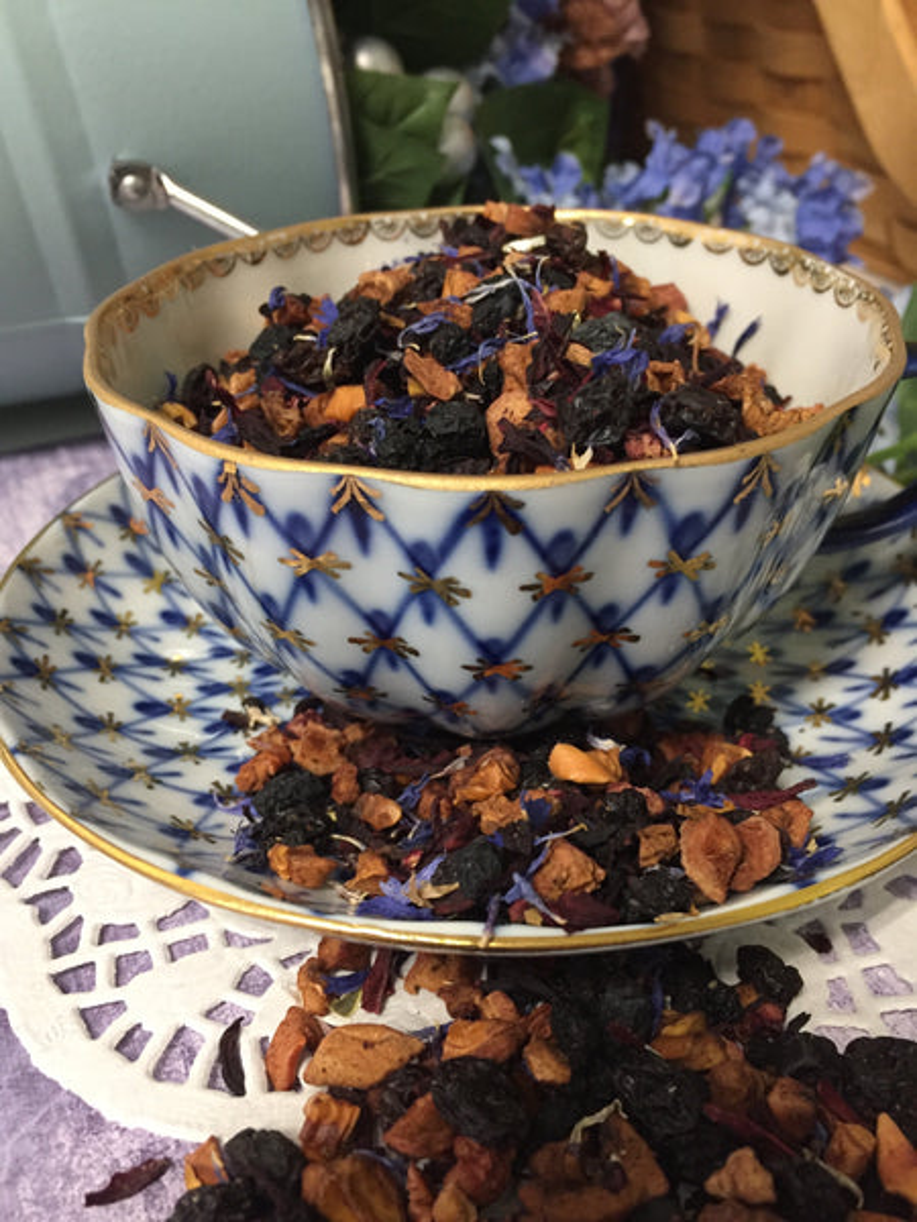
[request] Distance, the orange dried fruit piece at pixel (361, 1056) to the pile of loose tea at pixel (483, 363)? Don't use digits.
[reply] three inches
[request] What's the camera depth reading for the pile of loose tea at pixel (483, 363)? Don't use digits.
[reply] eight inches
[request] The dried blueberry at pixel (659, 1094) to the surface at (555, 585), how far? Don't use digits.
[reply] two inches
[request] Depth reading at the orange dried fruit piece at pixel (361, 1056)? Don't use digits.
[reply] seven inches
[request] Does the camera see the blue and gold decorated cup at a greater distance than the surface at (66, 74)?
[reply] no
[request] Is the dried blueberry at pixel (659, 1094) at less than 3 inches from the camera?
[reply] no
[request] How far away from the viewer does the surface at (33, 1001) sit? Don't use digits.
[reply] seven inches
